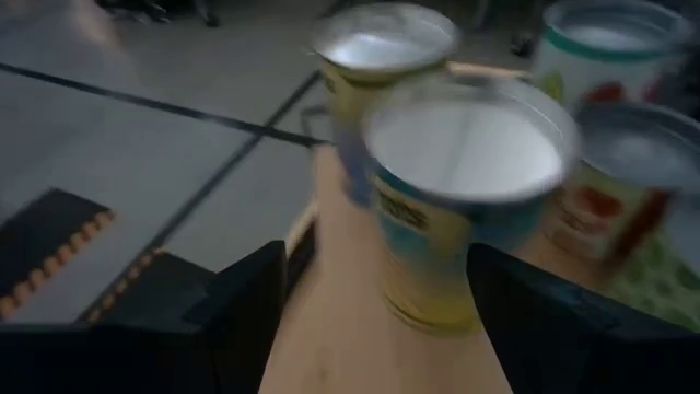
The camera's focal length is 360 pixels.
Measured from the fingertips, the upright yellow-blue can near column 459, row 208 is 1.1 in away.
